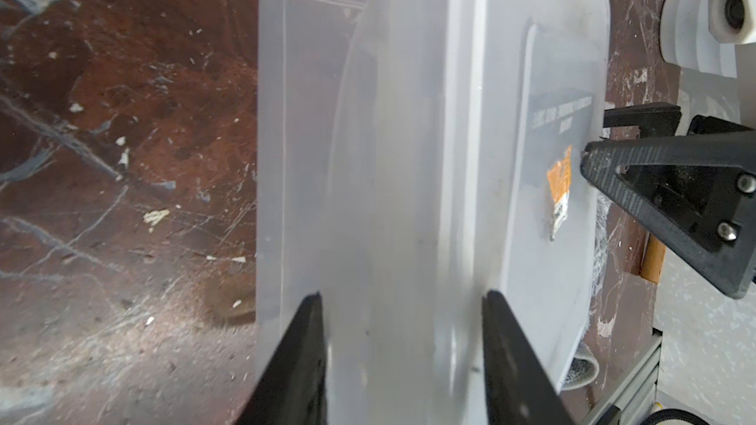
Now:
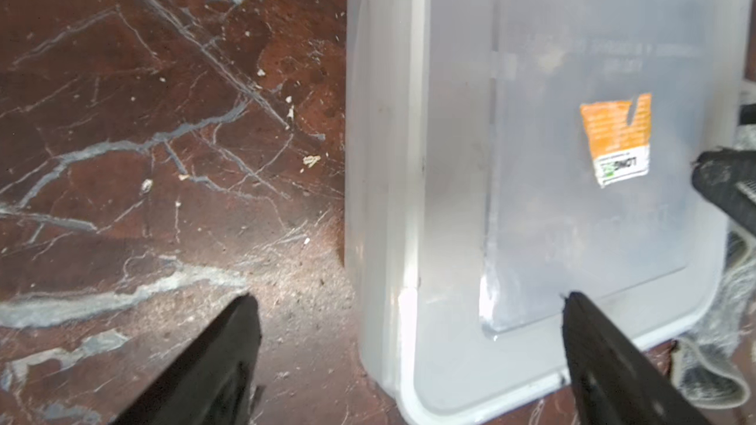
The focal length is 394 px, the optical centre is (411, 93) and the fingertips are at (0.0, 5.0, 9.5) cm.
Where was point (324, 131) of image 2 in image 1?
[174, 177]
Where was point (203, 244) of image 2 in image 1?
out of view
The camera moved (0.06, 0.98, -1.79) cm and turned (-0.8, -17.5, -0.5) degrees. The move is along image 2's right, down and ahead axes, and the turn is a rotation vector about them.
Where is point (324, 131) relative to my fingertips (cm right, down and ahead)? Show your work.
Match in image 1: (174, 177)
Lens distortion: small
Without the rotation = (174, 177) rotated by (0.8, 17.5, 0.5) degrees = (316, 160)
Parallax in y = 160 - 131 = 29 px
Pixels from centre = 160 - 93 = 67 px
Depth = (focal length * move down - pixels from centre * move ahead) / parallax = (394 * 0.98 - 67 * (-1.79)) / 29 = (386.12 - (-119.93)) / 29 = 506.05 / 29 = 17.4 cm
Right of the camera = (x - centre x) * depth / focal length = (324 - 411) * 17.4 / 394 = -3.8 cm
Down from the camera = (y - centre y) * depth / focal length = (131 - 93) * 17.4 / 394 = 1.7 cm
Offset = (right, down, depth) - fingertips = (-3.8, 1.7, 17.4) - (0.0, 5.0, 9.5) = (-3.8, -3.3, 7.9) cm
Is that point where the fingertips would close? no
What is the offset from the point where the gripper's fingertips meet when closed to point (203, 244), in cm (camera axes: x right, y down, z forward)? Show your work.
Match in image 1: out of view, so can't triangulate
Depth ~ 16.2 cm
Right of the camera ~ -8.6 cm
Down from the camera ~ 5.8 cm
Offset = (right, down, depth) - fingertips = (-8.6, 5.8, 16.2) - (0.0, 5.0, 9.5) = (-8.6, 0.8, 6.7) cm
Is that point where the fingertips would close? no
